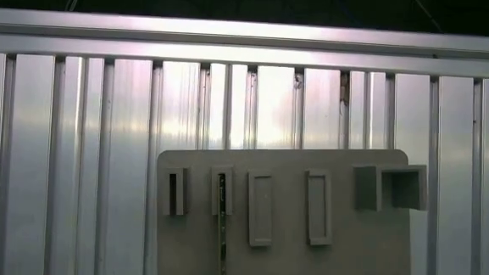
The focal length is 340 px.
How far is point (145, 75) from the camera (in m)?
0.279
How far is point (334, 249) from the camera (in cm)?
27.1
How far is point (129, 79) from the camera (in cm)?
27.8
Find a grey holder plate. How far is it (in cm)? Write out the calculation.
Location: (297, 228)
Edges: (158, 256), (409, 256)
Span in the image = 409 − 158 = 251 px
Physical span ≈ 20.5 cm
Depth = focal length × physical span ÷ span in the image = 340 × 20.5 ÷ 251 = 27.8 cm
